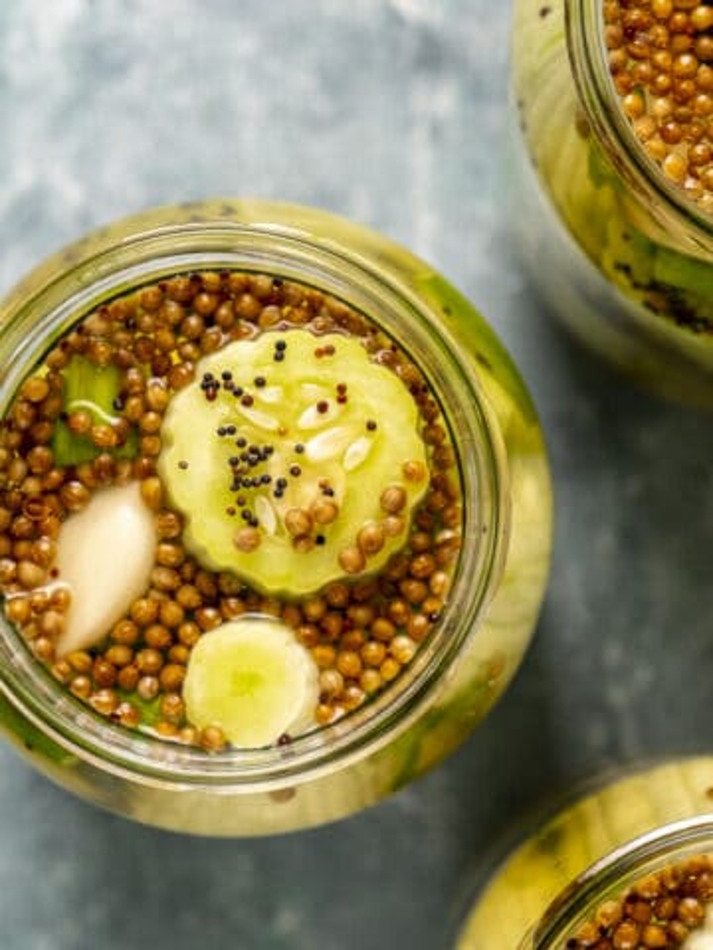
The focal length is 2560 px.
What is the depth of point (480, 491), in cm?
38.1
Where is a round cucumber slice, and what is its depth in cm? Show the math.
Position in the image: (294, 460)
Opposite edges: (165, 416), (416, 501)
Span in the image = √((416 - 165)² + (501 - 416)²) = 265 px
Actual span ≈ 4.0 cm
Depth = focal length · actual span / span in the image = 2560 · 4.0 / 265 = 38.6 cm
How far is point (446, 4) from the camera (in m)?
0.440
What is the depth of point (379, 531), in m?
0.382
